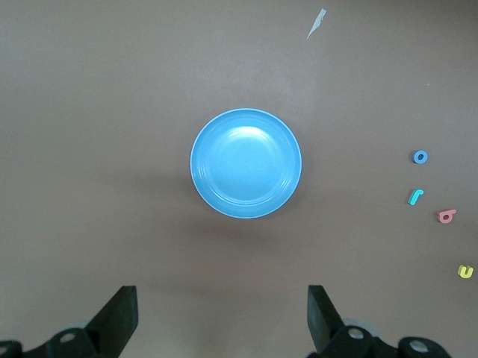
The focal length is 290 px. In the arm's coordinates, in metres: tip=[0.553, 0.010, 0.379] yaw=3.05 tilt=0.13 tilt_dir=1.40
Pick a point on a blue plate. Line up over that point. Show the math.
Blue plate: pixel (246, 159)
Going straight down, the gripper lands at: (237, 171)
Offset right in the image ≈ 0.017 m
Offset up in the image ≈ 0.021 m
Image right, in the arm's axes = (cos(yaw), sin(yaw)) = (cos(3.05), sin(3.05)) = (-0.996, 0.091)
Image up, in the arm's axes = (-sin(yaw), cos(yaw)) = (-0.091, -0.996)
Move = offset right × image right + offset up × image up = 0.017 × (-0.996, 0.091) + 0.021 × (-0.091, -0.996) = (-0.019, -0.019) m
Target = tip + move = (0.553, 0.010) + (-0.019, -0.019) = (0.534, -0.009) m
Distance to move = √((-0.019)² + (-0.019)²) = 0.027 m
Already lined up (within 0.02 m)? 0.027 ≥ 0.02, so no
